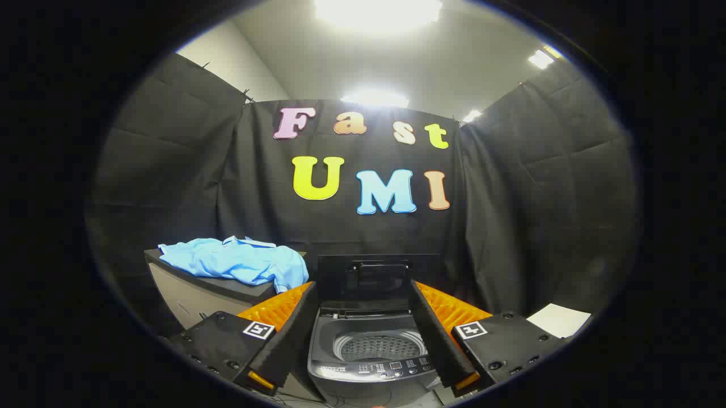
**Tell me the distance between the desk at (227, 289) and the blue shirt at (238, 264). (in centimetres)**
6.6 centimetres

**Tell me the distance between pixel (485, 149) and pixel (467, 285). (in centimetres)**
106.9 centimetres

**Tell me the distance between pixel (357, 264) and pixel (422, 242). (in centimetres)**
70.7 centimetres

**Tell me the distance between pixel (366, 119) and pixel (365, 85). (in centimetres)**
179.6 centimetres

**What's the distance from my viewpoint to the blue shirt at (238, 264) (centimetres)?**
25.0 centimetres

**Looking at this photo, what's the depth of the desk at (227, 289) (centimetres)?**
19.2 centimetres

